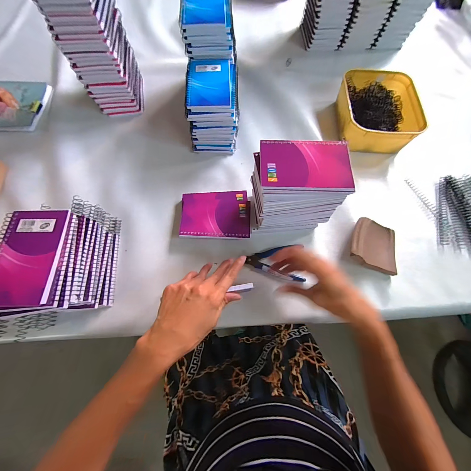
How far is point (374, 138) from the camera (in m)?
0.469
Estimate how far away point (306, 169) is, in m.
0.311
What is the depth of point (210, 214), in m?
0.415
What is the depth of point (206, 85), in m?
0.420
